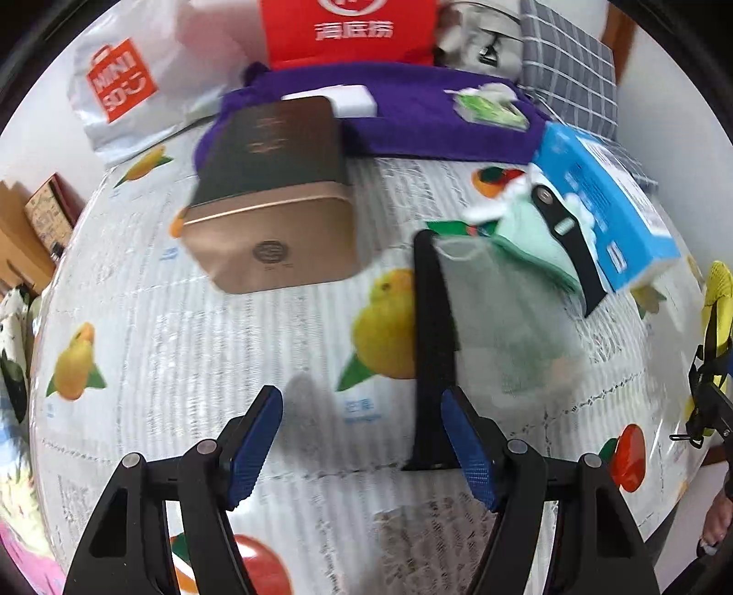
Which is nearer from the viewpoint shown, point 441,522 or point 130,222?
point 441,522

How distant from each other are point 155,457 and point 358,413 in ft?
0.39

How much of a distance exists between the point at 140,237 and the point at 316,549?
10.14 inches

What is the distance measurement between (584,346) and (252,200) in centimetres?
20.5

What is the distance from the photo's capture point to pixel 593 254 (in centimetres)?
14.4

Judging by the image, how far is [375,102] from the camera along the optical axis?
25.3cm

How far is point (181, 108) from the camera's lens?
0.695 ft

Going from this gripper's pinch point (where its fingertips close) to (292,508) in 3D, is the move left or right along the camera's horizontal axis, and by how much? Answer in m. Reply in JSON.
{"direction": "left", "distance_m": 0.033}

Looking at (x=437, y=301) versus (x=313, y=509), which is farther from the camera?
(x=437, y=301)

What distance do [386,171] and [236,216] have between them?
14.1 centimetres

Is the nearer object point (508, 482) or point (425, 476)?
point (508, 482)

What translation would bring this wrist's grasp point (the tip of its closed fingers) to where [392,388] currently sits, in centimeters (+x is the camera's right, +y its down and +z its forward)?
(1.5, -0.1, 0.2)

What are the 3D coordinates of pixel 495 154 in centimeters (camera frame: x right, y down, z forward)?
(12.3, -15.1, 20.7)

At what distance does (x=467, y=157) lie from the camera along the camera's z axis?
0.21m

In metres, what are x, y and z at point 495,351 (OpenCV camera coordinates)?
(0.073, 0.018, 0.141)

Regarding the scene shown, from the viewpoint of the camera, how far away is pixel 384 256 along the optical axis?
0.548ft

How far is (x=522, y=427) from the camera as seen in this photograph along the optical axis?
12.3 cm

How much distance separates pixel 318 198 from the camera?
0.10 metres

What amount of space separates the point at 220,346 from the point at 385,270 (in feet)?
0.34

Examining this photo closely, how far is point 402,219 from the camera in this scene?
180 millimetres

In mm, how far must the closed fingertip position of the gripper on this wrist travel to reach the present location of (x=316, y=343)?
34

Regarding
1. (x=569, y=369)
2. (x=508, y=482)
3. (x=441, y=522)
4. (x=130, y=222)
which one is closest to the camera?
(x=508, y=482)

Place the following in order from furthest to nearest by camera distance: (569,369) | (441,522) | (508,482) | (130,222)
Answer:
1. (130,222)
2. (569,369)
3. (441,522)
4. (508,482)

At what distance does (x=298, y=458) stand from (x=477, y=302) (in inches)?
5.02

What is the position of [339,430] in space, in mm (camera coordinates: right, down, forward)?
(-11, 52, 124)

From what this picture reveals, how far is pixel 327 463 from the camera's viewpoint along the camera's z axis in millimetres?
117

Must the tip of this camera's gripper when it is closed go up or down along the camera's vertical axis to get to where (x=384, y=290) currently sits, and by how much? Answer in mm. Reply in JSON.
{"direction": "up", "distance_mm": 50}
